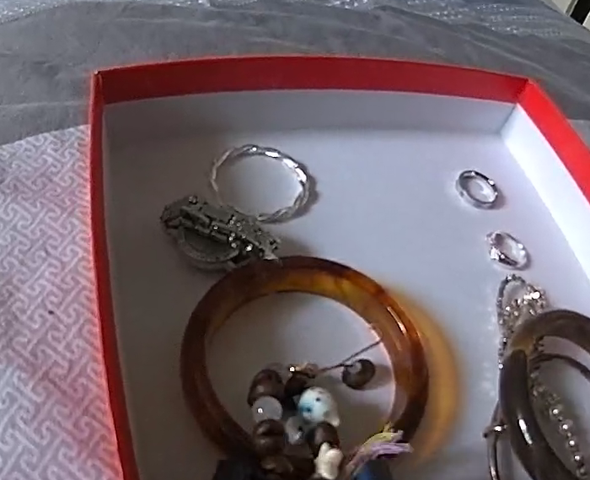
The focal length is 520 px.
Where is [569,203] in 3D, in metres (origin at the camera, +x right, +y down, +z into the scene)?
(0.129, -0.022, 0.222)

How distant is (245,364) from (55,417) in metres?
0.060

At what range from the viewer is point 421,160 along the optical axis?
23.3cm

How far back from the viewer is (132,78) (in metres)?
0.185

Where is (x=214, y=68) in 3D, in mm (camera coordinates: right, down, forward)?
(-31, -68, 194)

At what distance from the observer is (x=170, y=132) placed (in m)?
0.207

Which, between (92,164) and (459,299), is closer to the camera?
(92,164)

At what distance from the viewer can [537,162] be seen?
0.786 ft

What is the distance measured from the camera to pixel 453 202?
0.220 meters

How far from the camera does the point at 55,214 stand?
0.592 ft

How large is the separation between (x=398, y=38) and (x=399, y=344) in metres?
0.247

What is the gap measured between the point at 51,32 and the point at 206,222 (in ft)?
0.664

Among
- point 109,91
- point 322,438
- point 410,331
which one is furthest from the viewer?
point 109,91

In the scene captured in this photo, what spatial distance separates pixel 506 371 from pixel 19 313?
6.26 inches

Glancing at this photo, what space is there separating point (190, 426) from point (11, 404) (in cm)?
5.6

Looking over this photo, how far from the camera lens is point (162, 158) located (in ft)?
0.662

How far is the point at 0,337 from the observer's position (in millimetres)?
144

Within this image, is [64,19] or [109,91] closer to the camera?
[109,91]

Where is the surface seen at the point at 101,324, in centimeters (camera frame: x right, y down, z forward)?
(-4.6, 1.9, 11.6)

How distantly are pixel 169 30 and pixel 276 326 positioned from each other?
0.212m

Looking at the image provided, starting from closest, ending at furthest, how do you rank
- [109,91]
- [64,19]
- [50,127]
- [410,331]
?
1. [410,331]
2. [109,91]
3. [50,127]
4. [64,19]

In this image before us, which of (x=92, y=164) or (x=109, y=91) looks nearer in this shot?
(x=92, y=164)

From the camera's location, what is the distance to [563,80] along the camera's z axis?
37.0 centimetres
